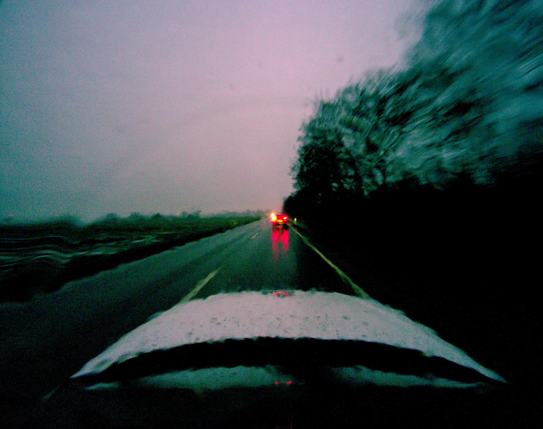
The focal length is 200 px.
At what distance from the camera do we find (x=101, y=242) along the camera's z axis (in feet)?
76.4

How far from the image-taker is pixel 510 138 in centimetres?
619

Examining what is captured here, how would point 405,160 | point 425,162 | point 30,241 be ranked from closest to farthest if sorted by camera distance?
1. point 425,162
2. point 405,160
3. point 30,241

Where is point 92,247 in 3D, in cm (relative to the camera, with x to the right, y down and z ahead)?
(-1794, 327, 1991)

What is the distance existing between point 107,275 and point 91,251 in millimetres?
15684

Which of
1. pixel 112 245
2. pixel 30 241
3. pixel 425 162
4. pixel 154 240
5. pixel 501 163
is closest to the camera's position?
pixel 501 163

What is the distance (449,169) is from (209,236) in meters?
15.9

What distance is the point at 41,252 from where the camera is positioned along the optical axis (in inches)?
708

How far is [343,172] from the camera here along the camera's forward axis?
19.4 meters

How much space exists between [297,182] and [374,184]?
17845 millimetres

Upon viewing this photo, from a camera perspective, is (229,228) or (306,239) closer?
(306,239)

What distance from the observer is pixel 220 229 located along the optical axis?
2450 centimetres

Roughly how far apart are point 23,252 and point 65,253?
5.06 metres

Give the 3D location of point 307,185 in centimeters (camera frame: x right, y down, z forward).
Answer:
(506, -427, 3187)

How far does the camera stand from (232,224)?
28.5 metres

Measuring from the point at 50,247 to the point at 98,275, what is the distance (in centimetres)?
2338

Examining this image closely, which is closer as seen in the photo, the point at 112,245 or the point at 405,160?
the point at 405,160

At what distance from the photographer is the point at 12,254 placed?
55.9ft

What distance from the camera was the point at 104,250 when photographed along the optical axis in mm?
17538

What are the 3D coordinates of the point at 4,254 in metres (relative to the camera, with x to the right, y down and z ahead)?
(-23.63, 3.53, 17.71)

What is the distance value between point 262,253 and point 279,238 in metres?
13.5

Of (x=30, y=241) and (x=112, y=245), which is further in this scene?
(x=30, y=241)

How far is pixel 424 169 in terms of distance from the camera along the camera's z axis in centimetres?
1250
